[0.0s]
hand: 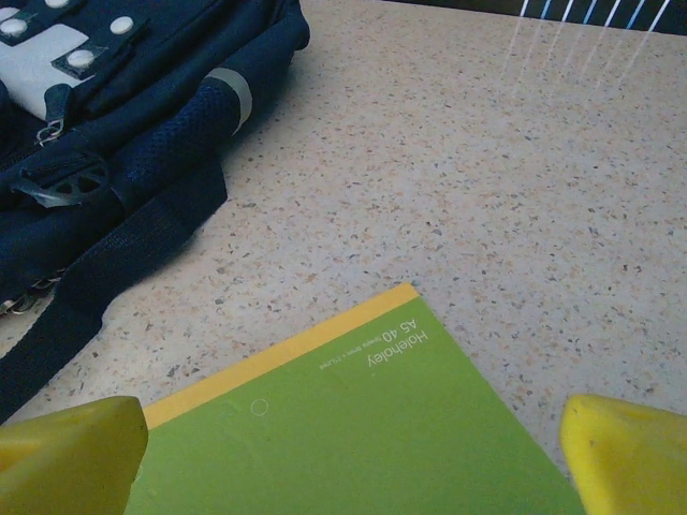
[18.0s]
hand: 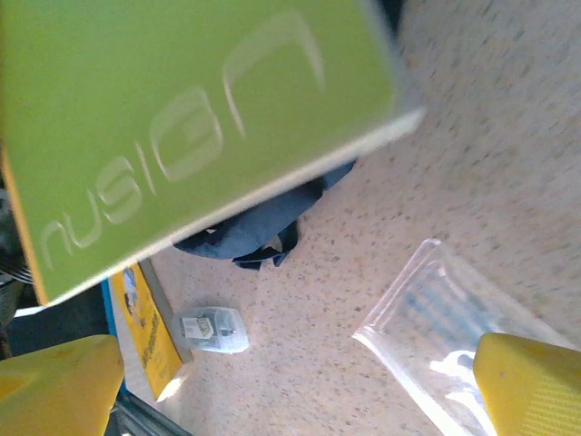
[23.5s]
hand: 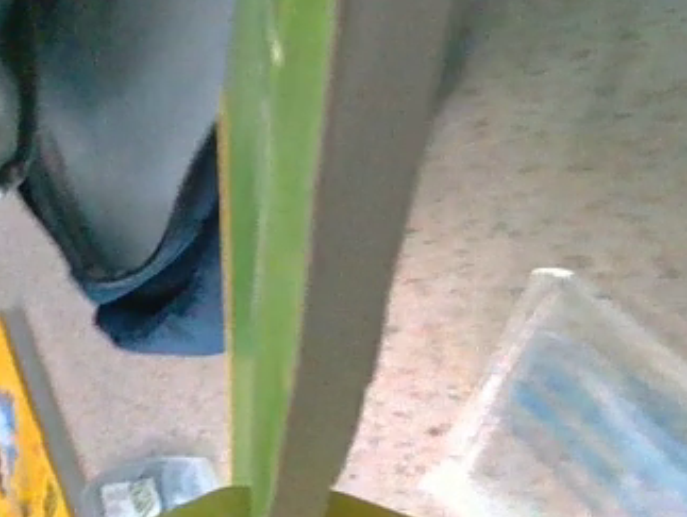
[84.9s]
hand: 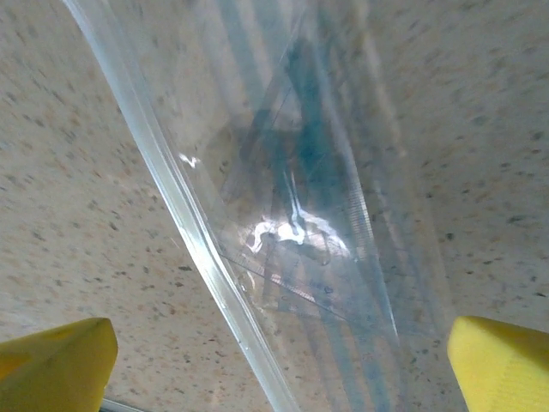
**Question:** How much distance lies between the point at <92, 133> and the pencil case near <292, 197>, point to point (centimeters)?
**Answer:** Taking depth into account, the point at <92, 133> and the pencil case near <292, 197> are 8 cm apart.

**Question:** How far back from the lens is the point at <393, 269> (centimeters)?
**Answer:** In camera coordinates, the point at <393, 269> has a depth of 12 cm.

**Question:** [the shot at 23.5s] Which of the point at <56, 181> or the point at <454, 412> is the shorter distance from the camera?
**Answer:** Of the point at <56, 181> and the point at <454, 412>, nearest the camera position is the point at <454, 412>.

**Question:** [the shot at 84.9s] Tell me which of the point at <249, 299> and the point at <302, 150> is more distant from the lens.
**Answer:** Out of the point at <249, 299> and the point at <302, 150>, the one further from the camera is the point at <249, 299>.

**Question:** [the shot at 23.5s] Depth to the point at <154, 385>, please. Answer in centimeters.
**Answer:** The photo places the point at <154, 385> at a depth of 43 cm.

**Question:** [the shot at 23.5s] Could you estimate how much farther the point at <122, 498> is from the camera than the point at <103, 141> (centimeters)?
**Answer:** From the camera, the point at <122, 498> is more distant than the point at <103, 141> by 7 cm.

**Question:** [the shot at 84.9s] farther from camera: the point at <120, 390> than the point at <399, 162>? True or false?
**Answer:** True.

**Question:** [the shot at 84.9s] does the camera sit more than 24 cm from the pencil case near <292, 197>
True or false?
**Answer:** False.

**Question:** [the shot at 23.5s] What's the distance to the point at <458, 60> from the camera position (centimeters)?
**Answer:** The camera is separated from the point at <458, 60> by 26 cm.

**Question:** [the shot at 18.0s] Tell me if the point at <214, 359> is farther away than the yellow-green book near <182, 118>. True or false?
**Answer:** True.

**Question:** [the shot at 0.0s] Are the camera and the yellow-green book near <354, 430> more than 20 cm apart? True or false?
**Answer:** False.

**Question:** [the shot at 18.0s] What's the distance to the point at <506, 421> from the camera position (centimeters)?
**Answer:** The point at <506, 421> appears at a camera distance of 8 cm.

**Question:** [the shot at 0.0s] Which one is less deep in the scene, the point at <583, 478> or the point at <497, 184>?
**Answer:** Between the point at <583, 478> and the point at <497, 184>, the one closer to the camera is the point at <583, 478>.

